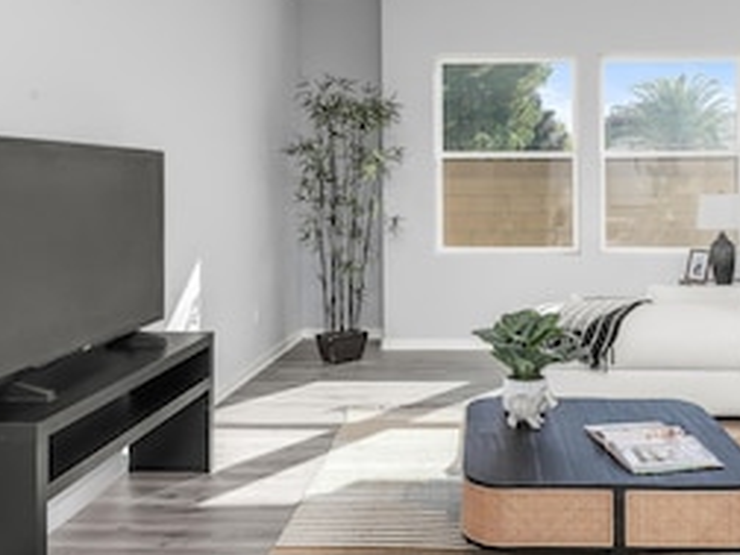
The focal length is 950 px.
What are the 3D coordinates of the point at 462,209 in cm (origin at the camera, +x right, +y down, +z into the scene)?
(70, -51, 699)

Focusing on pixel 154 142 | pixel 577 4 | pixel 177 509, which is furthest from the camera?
pixel 577 4

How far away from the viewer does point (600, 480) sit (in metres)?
2.80

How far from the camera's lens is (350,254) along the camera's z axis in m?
7.07

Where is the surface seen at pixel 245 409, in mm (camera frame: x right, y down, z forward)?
(-641, 683, 5237)

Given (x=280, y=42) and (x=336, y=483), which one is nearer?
(x=336, y=483)

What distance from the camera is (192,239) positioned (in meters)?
4.99

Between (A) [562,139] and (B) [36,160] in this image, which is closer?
(B) [36,160]

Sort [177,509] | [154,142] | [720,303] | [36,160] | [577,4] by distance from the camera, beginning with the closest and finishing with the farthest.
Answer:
[36,160] → [177,509] → [154,142] → [720,303] → [577,4]

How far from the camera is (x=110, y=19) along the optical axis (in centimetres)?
391

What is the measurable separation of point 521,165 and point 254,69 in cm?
208

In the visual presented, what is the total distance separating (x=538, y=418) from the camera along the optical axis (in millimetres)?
3392

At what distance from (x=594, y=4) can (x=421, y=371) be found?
289cm

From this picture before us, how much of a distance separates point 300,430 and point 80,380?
169cm

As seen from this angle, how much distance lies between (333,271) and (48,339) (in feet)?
13.3

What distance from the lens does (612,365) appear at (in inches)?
185

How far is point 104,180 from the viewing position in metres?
3.49

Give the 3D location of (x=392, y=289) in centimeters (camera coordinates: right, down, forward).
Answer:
(18, 7, 699)

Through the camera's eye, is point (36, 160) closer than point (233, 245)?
Yes

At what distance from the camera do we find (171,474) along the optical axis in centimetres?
415

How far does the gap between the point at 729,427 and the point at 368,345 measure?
320cm

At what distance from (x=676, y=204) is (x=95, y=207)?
183 inches

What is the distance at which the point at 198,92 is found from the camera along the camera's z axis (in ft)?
16.5
